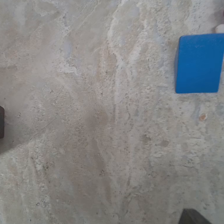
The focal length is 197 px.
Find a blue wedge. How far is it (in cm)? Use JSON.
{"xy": [199, 62], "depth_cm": 14.8}
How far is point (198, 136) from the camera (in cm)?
14.5
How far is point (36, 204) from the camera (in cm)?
16.0
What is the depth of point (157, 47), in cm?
18.0
